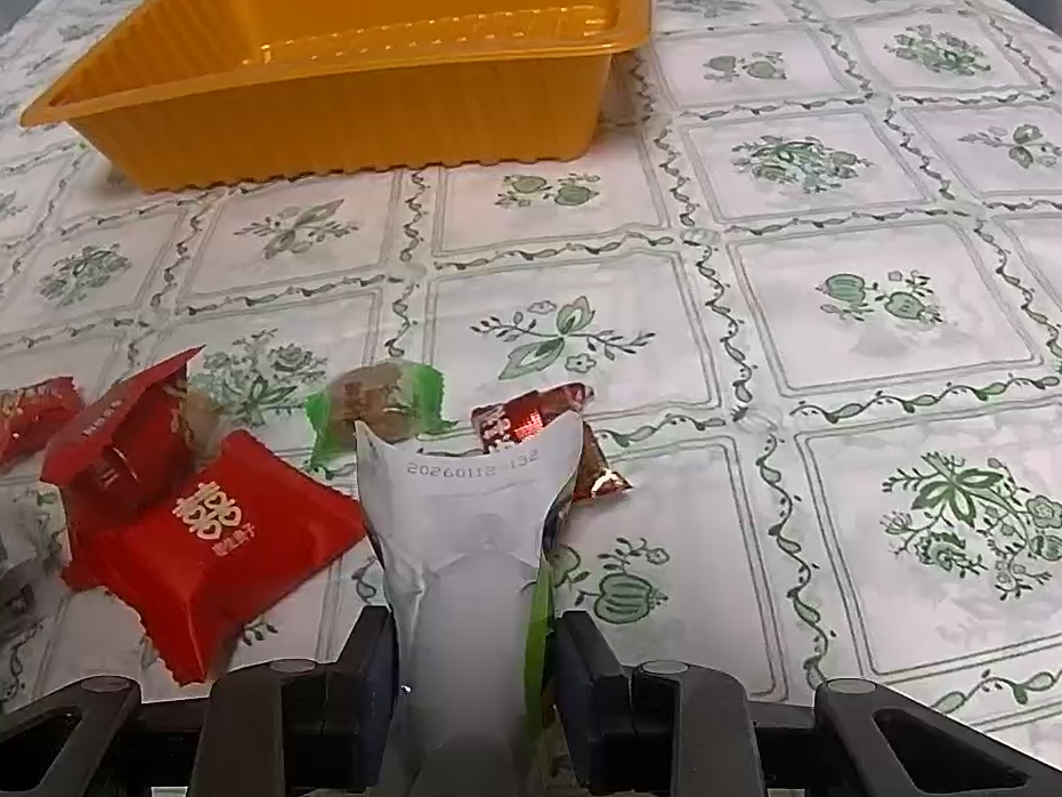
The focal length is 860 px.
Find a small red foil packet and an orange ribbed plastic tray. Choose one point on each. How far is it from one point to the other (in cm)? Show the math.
Small red foil packet: pixel (251, 524), depth: about 19.5 cm
Orange ribbed plastic tray: pixel (372, 24), depth: about 45.6 cm
Offset across the image: about 25.6 cm
Depth offset = 45.6 - 19.5 = 26.1 cm
Distance = sqrt(offset across the image^2 + depth offset^2) = sqrt(25.6^2 + 26.1^2) = 36.6 cm
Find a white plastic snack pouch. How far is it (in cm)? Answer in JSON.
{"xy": [461, 530], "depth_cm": 13.7}
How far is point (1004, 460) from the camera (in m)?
0.189
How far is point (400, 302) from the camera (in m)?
0.282
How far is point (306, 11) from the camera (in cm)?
45.9
